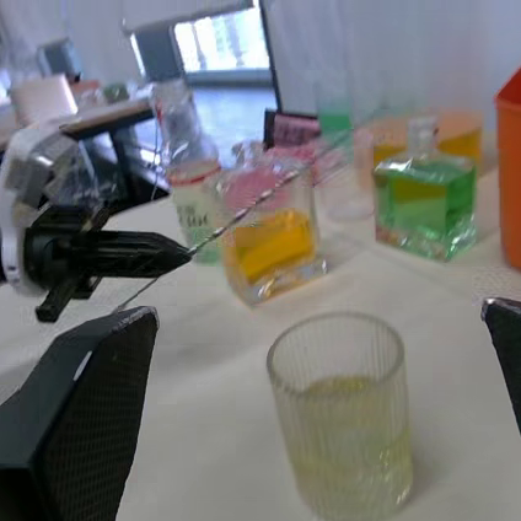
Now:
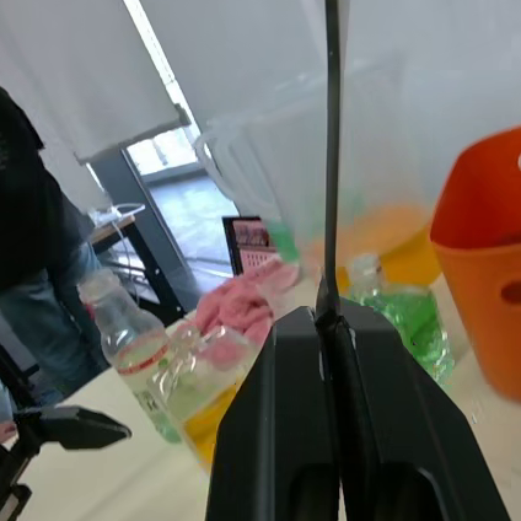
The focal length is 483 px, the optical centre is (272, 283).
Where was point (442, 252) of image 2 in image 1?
[505, 107]
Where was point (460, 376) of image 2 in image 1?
[475, 254]
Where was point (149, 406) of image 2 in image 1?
[188, 222]
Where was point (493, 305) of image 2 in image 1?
out of view
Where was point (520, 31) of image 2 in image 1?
out of view
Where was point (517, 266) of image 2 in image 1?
out of view
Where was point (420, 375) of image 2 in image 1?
on the gripper
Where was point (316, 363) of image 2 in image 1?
on the gripper
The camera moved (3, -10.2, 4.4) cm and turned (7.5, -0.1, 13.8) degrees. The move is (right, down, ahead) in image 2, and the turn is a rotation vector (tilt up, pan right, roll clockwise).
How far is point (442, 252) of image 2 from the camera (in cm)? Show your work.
Same point in image 1: (505, 107)
Lens distortion: small
With the camera's turn undone = (505, 107) rotated by (-7.5, 0.1, -13.8) degrees = (456, 128)
Parallax in y = 128 − 252 = -124 px
Pixels from centre = 128 − 283 = -155 px
Depth = (focal length × move down − pixels from centre × move ahead) / parallax = (483 × (-10.2) − (-155) × 4.4) / (-124) = (-4926.6 − (-682)) / (-124) = -4244.6 / (-124) = 34.2 cm
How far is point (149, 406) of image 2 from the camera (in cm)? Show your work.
Same point in image 1: (188, 222)
Lens distortion: small
With the camera's turn undone = (188, 222) rotated by (-7.5, 0.1, -13.8) degrees = (185, 306)
Parallax in y = 306 − 406 = -100 px
Pixels from centre = 306 − 283 = 23 px
Depth = (focal length × move down − pixels from centre × move ahead) / parallax = (483 × (-10.2) − 23 × 4.4) / (-100) = (-4926.6 − 101.2) / (-100) = -5027.8 / (-100) = 50.3 cm
